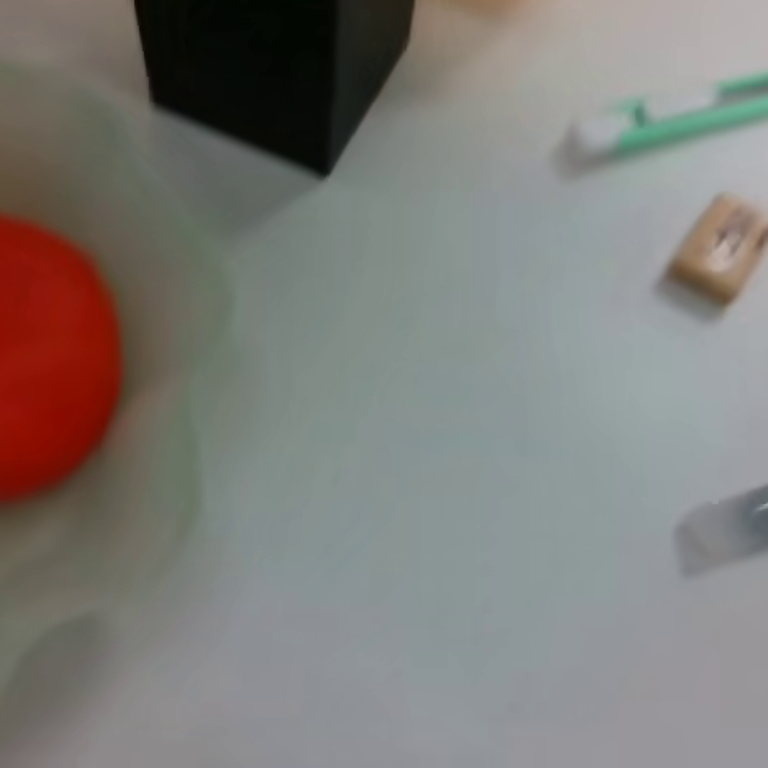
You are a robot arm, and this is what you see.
Query: How wide is the small pale beige block at (720, 255) where the fingers would close on it?
Result: about 2.6 cm
Query: Tell me how far into the scene the small pale beige block at (720, 255) sits, measured from the camera.
Result: about 36.0 cm
Query: Guess how far the pen holder at (287, 76) is from the lens.
Result: about 33.4 cm
